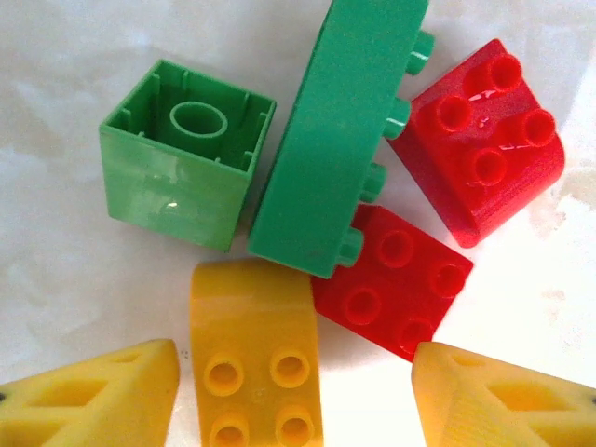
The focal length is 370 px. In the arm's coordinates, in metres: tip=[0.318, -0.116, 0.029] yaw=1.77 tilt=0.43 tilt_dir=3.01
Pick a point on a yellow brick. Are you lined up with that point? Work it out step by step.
Yellow brick: at (255, 344)
Going straight down, the gripper lands at: (295, 360)
Offset right in the image ≈ -0.010 m
Offset up in the image ≈ 0.006 m
Image right, in the arm's axes = (cos(yaw), sin(yaw)) = (cos(1.77), sin(1.77)) = (-0.198, 0.980)
Image up, in the arm's axes = (-sin(yaw), cos(yaw)) = (-0.980, -0.198)
Move = offset right · image right + offset up · image up = -0.010 · (-0.198, 0.980) + 0.006 · (-0.980, -0.198) = (-0.004, -0.011) m
Target = tip + move = (0.318, -0.116) + (-0.004, -0.011) = (0.314, -0.127) m
Length of the move = √((-0.004)² + (-0.011)²) = 0.012 m
Lined up (within 0.02 m)? 0.012 < 0.02, so yes
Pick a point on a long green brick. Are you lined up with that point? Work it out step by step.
Long green brick: at (340, 131)
Going straight down, the gripper lands at: (295, 360)
Offset right in the image ≈ 0.007 m
Offset up in the image ≈ 0.055 m
Image right, in the arm's axes = (cos(yaw), sin(yaw)) = (cos(1.77), sin(1.77)) = (-0.198, 0.980)
Image up, in the arm's axes = (-sin(yaw), cos(yaw)) = (-0.980, -0.198)
Move = offset right · image right + offset up · image up = 0.007 · (-0.198, 0.980) + 0.055 · (-0.980, -0.198) = (-0.055, -0.004) m
Target = tip + move = (0.318, -0.116) + (-0.055, -0.004) = (0.263, -0.120) m
Length of the move = √((-0.055)² + (-0.004)²) = 0.055 m
Lined up (within 0.02 m)? 0.055 ≥ 0.02, so no
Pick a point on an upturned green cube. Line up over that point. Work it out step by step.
Upturned green cube: at (187, 155)
Going straight down, the gripper lands at: (295, 360)
Offset right in the image ≈ -0.025 m
Offset up in the image ≈ 0.050 m
Image right, in the arm's axes = (cos(yaw), sin(yaw)) = (cos(1.77), sin(1.77)) = (-0.198, 0.980)
Image up, in the arm's axes = (-sin(yaw), cos(yaw)) = (-0.980, -0.198)
Move = offset right · image right + offset up · image up = -0.025 · (-0.198, 0.980) + 0.050 · (-0.980, -0.198) = (-0.044, -0.034) m
Target = tip + move = (0.318, -0.116) + (-0.044, -0.034) = (0.274, -0.150) m
Length of the move = √((-0.044)² + (-0.034)²) = 0.056 m
Lined up already (within 0.02 m)? 0.056 ≥ 0.02, so no
